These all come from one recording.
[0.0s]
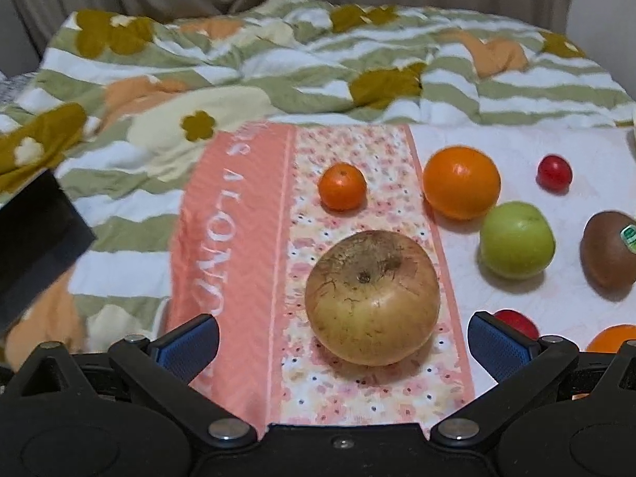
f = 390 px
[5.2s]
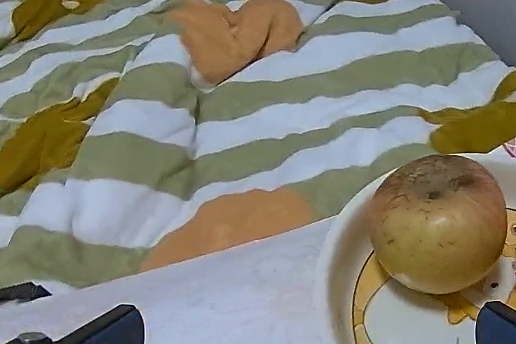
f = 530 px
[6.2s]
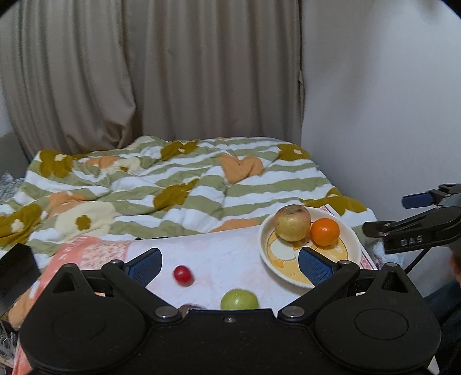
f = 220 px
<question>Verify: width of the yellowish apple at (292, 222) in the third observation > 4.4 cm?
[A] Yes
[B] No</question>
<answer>[A]</answer>
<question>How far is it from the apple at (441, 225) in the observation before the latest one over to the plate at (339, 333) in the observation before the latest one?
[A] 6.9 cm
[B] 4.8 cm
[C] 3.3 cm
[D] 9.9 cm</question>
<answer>[A]</answer>
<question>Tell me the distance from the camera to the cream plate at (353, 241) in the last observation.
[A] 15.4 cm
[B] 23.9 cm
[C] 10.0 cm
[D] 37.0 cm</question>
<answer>[D]</answer>
